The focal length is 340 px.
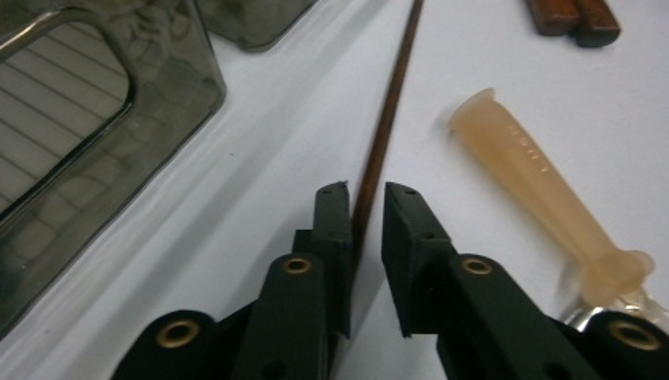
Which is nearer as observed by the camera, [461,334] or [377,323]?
[461,334]

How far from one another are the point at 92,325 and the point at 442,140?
0.441 ft

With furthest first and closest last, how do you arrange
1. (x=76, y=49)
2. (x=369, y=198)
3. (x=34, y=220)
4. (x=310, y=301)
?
(x=76, y=49) → (x=369, y=198) → (x=34, y=220) → (x=310, y=301)

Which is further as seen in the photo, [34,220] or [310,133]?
[310,133]

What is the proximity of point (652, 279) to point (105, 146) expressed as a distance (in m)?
0.177

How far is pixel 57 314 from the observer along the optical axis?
10.3cm

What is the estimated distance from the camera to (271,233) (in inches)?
4.58

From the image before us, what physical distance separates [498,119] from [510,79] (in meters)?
0.042

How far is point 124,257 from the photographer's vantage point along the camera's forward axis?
11.1 centimetres

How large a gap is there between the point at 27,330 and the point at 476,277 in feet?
0.414

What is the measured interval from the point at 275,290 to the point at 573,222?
0.099 m

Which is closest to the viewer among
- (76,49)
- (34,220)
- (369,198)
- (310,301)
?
(310,301)

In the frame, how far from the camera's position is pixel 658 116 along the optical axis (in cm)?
14.5

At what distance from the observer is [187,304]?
0.106 meters

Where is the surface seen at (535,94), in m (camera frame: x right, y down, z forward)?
(0.087, -0.042, 0.148)

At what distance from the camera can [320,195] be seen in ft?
0.301

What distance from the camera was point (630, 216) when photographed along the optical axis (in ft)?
0.404

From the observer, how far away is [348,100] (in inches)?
5.63

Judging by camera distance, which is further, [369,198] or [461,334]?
[369,198]

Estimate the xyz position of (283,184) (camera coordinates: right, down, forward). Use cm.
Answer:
(-1.8, -0.2, 12.5)

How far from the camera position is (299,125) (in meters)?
0.136

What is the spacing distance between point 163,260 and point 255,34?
9.8 centimetres

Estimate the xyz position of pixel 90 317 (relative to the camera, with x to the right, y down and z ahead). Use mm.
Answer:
(-74, 39, 103)
